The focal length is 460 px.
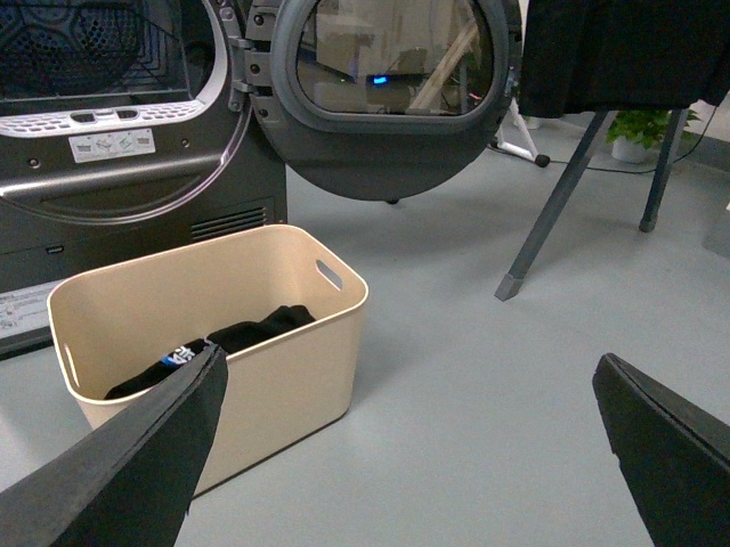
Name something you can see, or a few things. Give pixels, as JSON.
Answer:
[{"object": "hamper", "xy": [291, 369]}]

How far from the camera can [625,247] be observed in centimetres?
132.2

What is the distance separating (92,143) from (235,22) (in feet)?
1.021

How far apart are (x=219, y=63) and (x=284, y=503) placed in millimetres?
722

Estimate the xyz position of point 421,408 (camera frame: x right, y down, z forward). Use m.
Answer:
(0.095, 0.215, 0.762)

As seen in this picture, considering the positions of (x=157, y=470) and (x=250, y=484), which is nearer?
(x=157, y=470)

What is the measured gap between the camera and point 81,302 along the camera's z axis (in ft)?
2.042

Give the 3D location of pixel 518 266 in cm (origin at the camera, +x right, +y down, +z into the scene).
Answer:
(36.9, -3.4, 109.2)

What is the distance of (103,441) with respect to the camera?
0.069 m

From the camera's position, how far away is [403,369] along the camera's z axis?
2.760 ft

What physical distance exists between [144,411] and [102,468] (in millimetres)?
13

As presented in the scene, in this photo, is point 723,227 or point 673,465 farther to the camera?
point 723,227

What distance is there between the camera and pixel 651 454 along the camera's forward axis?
8.3 centimetres

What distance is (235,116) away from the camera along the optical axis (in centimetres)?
83.6

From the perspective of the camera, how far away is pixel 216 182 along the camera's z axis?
860mm

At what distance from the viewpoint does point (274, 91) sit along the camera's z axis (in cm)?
78.4

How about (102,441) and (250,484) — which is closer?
(102,441)

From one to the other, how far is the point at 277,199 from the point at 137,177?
26.3 cm
